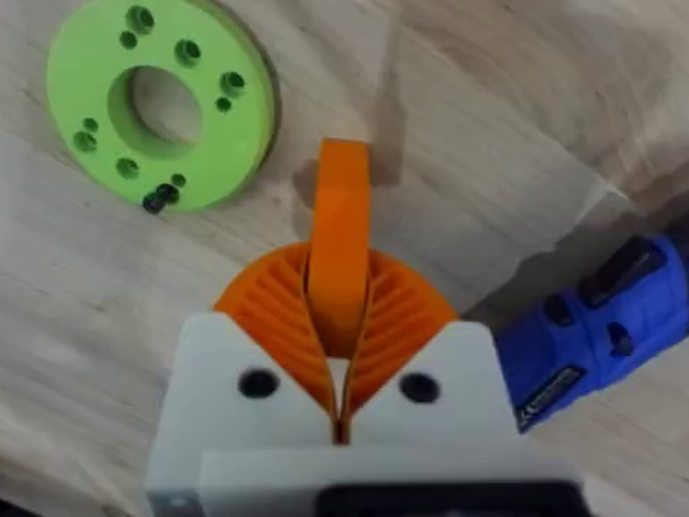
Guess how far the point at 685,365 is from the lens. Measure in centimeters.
I'd estimate 27.6 centimeters.
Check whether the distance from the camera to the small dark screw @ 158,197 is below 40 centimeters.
yep
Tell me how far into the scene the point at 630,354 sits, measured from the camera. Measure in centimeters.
22.4 centimeters, roughly.
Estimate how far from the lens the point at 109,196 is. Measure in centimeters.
I'd say 24.6 centimeters.
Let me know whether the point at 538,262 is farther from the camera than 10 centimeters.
yep
